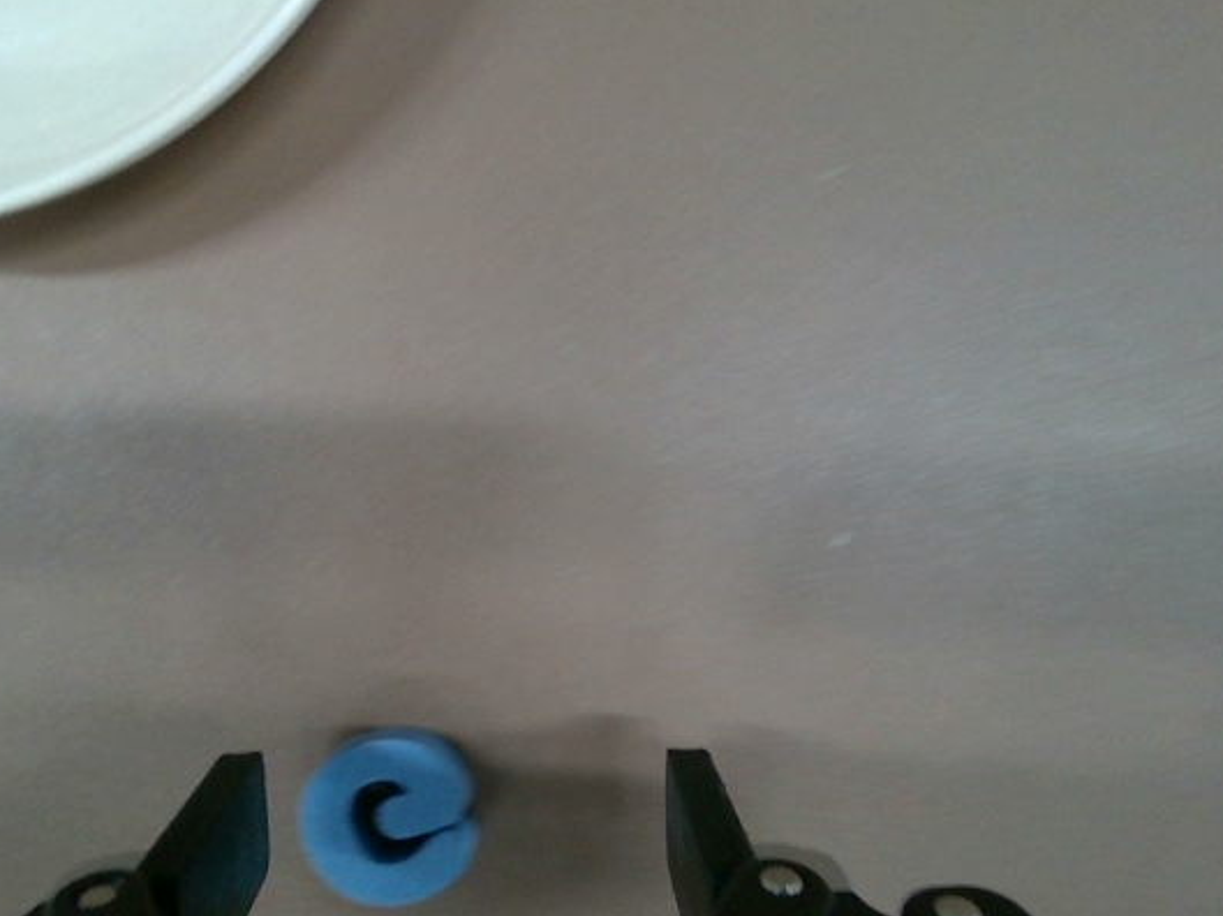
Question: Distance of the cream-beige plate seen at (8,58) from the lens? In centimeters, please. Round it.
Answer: The cream-beige plate seen at (8,58) sits about 18cm away.

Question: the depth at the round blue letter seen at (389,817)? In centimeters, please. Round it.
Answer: The round blue letter seen at (389,817) sits about 17cm away.

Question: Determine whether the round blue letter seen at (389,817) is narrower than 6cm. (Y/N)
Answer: Y

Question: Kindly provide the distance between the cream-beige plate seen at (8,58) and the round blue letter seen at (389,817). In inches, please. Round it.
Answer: Roughly 7in in a straight line.

